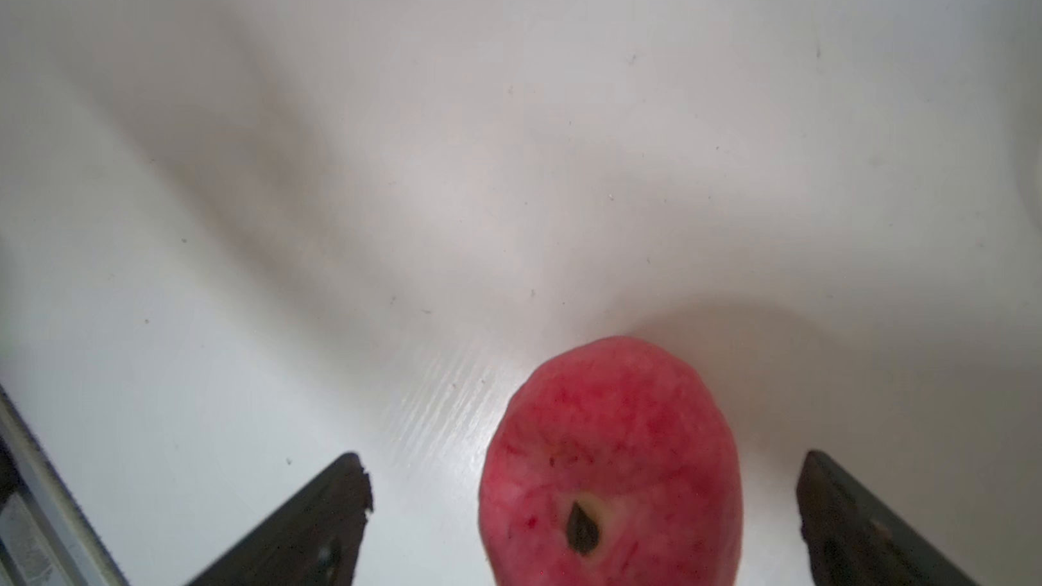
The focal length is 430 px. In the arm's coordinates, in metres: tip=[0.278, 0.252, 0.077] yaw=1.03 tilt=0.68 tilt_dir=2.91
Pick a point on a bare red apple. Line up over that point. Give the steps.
Bare red apple: at (612, 491)
Spot straight below the gripper: (576, 481)
Offset right in the image ≈ 0.008 m
Offset up in the image ≈ -0.001 m
Image right, in the arm's axes = (cos(yaw), sin(yaw)) = (cos(1.03), sin(1.03)) = (0.515, 0.857)
Image up, in the arm's axes = (-sin(yaw), cos(yaw)) = (-0.857, 0.515)
Move = offset right × image right + offset up × image up = 0.008 × (0.515, 0.857) + (-0.001) × (-0.857, 0.515) = (0.005, 0.006) m
Goal = tip + move = (0.278, 0.252) + (0.005, 0.006) = (0.283, 0.258) m
Length of the move = √(0.005² + 0.006²) = 0.008 m
Lined up before moving (within 0.02 m)? 0.008 < 0.02, so yes
